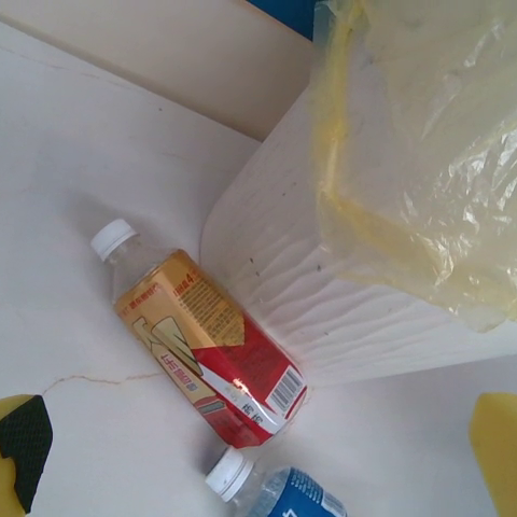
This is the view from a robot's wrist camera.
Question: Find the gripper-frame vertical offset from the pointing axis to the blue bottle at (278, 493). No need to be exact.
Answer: 0.18 meters down

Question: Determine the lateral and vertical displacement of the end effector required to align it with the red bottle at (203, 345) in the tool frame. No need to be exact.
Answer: 0.03 meters left, then 0.10 meters down

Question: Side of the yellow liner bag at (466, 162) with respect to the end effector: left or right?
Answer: Right

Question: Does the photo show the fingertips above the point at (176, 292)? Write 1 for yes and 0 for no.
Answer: 0

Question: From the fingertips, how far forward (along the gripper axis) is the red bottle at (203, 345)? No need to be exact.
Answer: 0.15 meters

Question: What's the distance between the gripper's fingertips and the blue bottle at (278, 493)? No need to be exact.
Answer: 0.21 meters

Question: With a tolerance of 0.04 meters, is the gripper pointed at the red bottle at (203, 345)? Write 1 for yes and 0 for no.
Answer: 0

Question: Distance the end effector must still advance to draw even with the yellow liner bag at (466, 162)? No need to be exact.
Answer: 0.09 meters

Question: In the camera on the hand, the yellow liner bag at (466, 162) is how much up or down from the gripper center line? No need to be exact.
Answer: 0.04 meters up

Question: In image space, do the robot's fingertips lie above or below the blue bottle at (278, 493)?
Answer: Above

